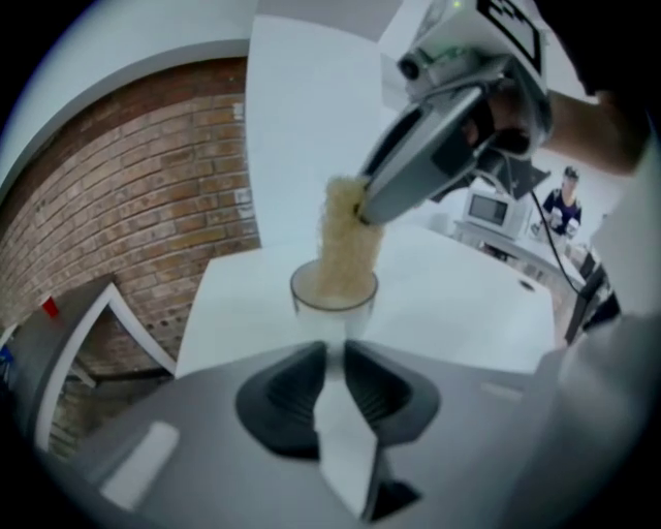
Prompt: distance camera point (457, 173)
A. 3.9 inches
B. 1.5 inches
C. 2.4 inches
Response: C. 2.4 inches

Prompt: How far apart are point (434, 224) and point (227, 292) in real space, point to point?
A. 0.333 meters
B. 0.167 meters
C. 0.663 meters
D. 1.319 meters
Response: D. 1.319 meters

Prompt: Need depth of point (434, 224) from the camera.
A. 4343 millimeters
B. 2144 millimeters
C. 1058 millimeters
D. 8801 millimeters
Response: C. 1058 millimeters

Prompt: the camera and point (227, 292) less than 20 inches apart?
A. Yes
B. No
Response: A. Yes

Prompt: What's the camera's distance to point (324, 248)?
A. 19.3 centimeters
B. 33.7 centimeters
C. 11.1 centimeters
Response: C. 11.1 centimeters

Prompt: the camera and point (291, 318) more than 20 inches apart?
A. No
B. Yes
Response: A. No

